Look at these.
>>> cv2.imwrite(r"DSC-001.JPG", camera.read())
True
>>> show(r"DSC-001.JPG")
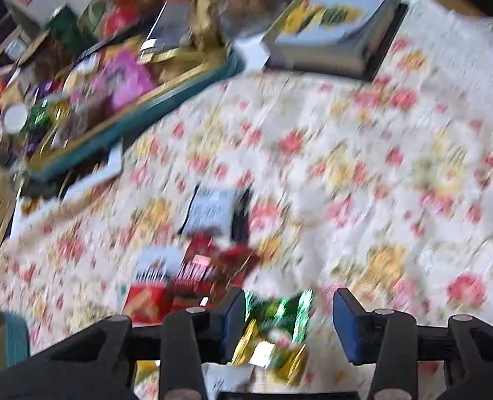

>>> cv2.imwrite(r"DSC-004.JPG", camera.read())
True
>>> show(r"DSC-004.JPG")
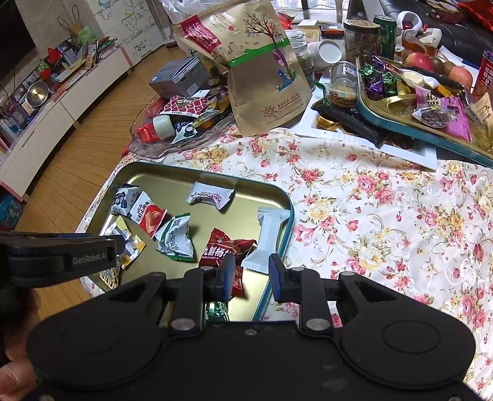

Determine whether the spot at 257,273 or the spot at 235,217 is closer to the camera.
the spot at 257,273
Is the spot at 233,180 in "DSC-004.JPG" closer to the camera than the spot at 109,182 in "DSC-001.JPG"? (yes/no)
yes
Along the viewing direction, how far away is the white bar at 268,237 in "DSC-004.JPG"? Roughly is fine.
~0.25 m
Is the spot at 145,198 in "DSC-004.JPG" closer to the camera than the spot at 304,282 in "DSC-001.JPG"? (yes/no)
no
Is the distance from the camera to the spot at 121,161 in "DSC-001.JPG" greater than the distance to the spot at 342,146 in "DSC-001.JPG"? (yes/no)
yes
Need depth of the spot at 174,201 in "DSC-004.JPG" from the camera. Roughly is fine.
~0.33 m
